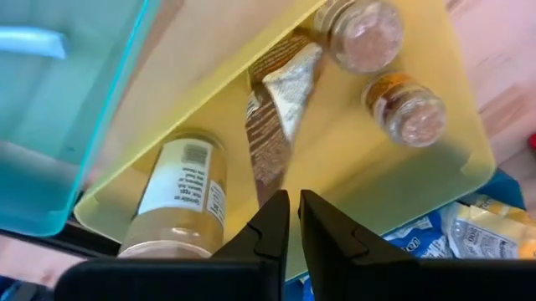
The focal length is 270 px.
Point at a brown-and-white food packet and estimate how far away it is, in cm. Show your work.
Position in the image: (276, 117)
Edges: (247, 109), (297, 125)
Span in pixels = sqrt((297 - 247)^2 + (125 - 109)^2) = 52 px
True span: about 2.8 cm
Distance from the camera = focal length * true span / span in pixels = 270 * 2.8 / 52 = 14.5 cm
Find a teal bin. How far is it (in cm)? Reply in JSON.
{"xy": [58, 109], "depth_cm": 20.9}
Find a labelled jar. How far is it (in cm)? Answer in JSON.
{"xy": [175, 196], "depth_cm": 16.3}
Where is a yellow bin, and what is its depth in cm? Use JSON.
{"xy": [435, 188], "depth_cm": 22.2}
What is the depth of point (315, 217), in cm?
8.2
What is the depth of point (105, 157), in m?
0.239
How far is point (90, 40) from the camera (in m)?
0.182
